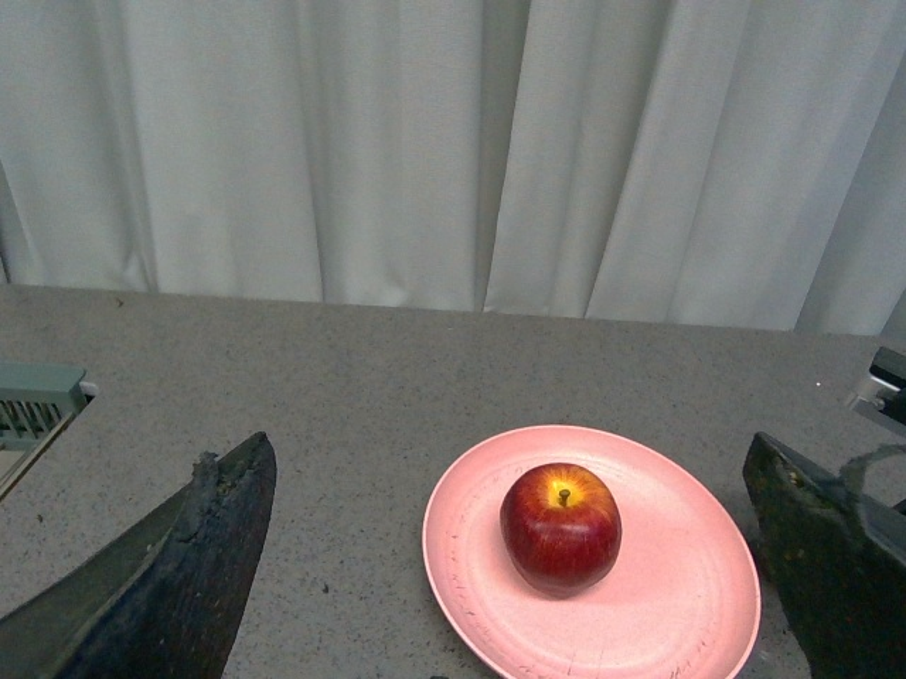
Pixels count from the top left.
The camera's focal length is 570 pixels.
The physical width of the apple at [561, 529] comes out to 7.3 cm.
